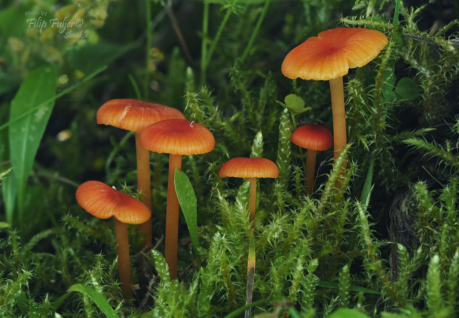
Question: Tell me the distance between the camera and the broad green leaf at pixel (x=30, y=123). Answer in cm.
Answer: 19

Question: Quick one: depth of the mushroom stem at pixel (x=172, y=216) (cm)?
Answer: 15

Question: Where along the depth axis is the orange mushroom at pixel (x=176, y=148), counting from the camera (cm)?
Answer: 14

Question: Could you work out the distance between the mushroom stem at pixel (x=172, y=216) and the broad green leaf at pixel (x=30, y=123) (cm)?
Answer: 8

Question: The mushroom cap at pixel (x=333, y=53) is how far from the camera (cm)?
Answer: 14

Question: Out of the spot at pixel (x=400, y=185) and the spot at pixel (x=328, y=68), which is closer in?
Answer: spot at pixel (x=328, y=68)

Question: Looking at this photo, what's the depth of the spot at pixel (x=438, y=139) (cm)?
Answer: 16

